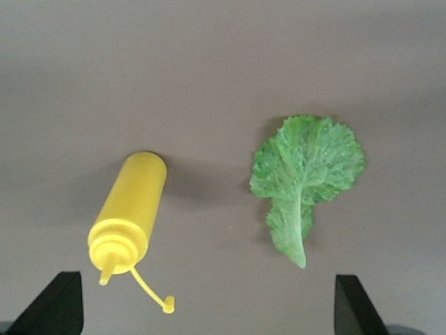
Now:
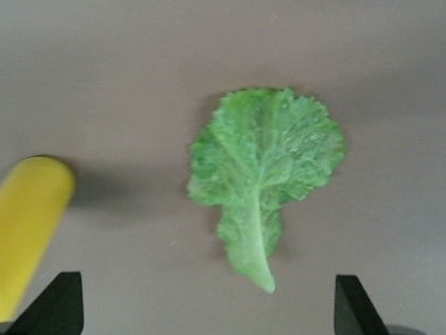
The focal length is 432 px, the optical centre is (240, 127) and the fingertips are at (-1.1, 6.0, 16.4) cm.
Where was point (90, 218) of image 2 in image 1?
[172, 203]
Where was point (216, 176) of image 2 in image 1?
[269, 177]
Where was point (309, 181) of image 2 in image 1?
[337, 185]
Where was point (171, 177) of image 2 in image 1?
[237, 175]
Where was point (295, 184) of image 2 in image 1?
[326, 187]
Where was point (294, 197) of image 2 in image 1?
[324, 198]
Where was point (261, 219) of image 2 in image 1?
[300, 211]
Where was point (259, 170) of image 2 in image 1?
[303, 174]
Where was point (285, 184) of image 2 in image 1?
[319, 186]
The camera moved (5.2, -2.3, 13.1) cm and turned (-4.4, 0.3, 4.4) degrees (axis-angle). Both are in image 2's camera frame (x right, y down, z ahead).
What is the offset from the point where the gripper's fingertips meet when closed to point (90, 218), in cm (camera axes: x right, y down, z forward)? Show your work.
In image 1: (172, 203)
Lens distortion: small
Corrected for the turn = (172, 203) rotated by (4.4, -0.3, -4.4) degrees = (175, 174)
Parallax in x = 175 - 90 = 85 px
Pixels from centre = 175 - 240 = -65 px
Depth = (focal length × move right - pixels from centre × move ahead) / parallax = (432 × 5.2 - (-65) × 13.1) / 85 = (2246.4 - (-851.5)) / 85 = 3097.9 / 85 = 36.4 cm
Right of the camera = (x - centre x) × depth / focal length = (90 - 240) × 36.4 / 432 = -12.6 cm
Down from the camera = (y - centre y) × depth / focal length = (218 - 127) × 36.4 / 432 = 7.7 cm
From the fingertips = (right, down, depth) - fingertips = (-12.6, 7.7, 36.4) - (-1.1, 6.0, 16.4) = (-11.5, 1.7, 20.0) cm
Would closing now pinch that exact spot? no
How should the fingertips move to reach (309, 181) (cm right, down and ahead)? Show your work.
In image 1: (337, 185)
Lens distortion: small
Corrected for the turn = (337, 185) rotated by (4.4, -0.3, -4.4) degrees = (337, 144)
Parallax in y = 144 - 181 = -37 px
Pixels from centre = 144 - 127 = 17 px
Depth = (focal length × move down - pixels from centre × move ahead) / parallax = (432 × (-2.3) - 17 × 13.1) / (-37) = (-993.6 - 222.7) / (-37) = -1216.3 / (-37) = 32.9 cm
Right of the camera = (x - centre x) × depth / focal length = (309 - 240) × 32.9 / 432 = 5.3 cm
Down from the camera = (y - centre y) × depth / focal length = (181 - 127) × 32.9 / 432 = 4.1 cm
From the fingertips = (right, down, depth) - fingertips = (5.3, 4.1, 32.9) - (-1.1, 6.0, 16.4) = (6.4, -1.9, 16.5) cm
Would closing now pinch that exact spot? no
